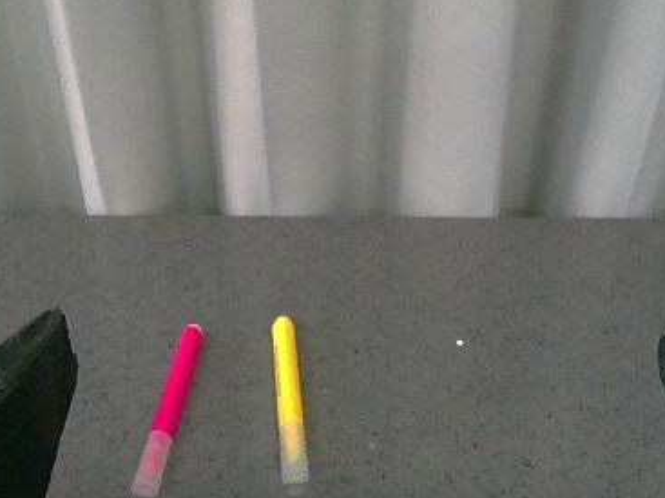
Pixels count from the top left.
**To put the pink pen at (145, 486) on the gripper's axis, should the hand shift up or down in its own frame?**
down

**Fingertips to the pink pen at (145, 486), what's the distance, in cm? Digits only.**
35.5

